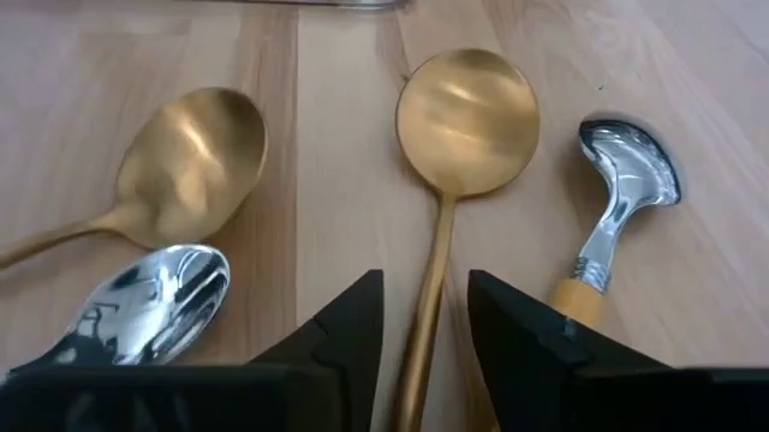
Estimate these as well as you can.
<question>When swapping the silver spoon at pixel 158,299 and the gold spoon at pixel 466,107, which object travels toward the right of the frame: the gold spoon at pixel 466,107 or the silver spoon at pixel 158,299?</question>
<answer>the silver spoon</answer>
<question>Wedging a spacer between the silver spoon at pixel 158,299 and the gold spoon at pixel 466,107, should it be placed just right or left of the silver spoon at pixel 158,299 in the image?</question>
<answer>right</answer>
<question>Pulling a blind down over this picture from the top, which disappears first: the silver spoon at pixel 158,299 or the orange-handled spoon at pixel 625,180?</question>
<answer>the orange-handled spoon</answer>
